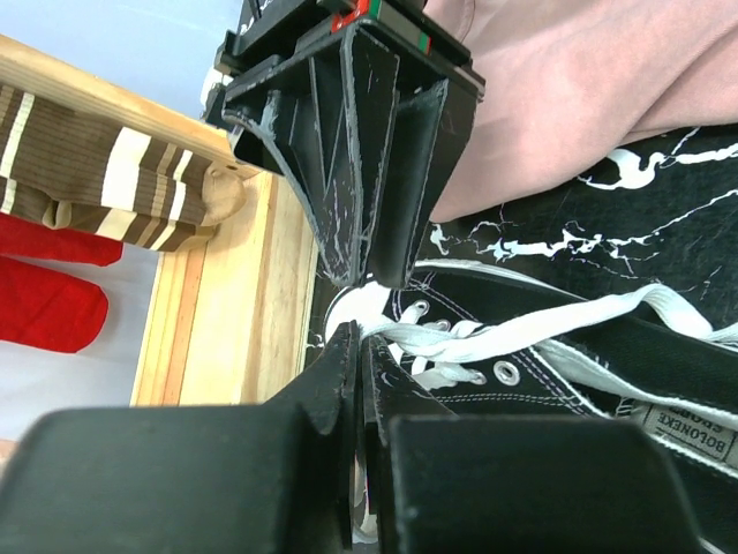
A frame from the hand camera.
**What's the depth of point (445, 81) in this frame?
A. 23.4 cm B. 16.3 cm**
B.

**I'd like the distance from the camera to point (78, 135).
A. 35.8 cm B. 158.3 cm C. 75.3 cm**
A.

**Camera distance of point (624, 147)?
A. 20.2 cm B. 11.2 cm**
A.

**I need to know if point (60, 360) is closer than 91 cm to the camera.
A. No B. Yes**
B.

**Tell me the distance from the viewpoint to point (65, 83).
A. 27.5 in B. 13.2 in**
B.

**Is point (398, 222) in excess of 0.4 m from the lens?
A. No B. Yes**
A.

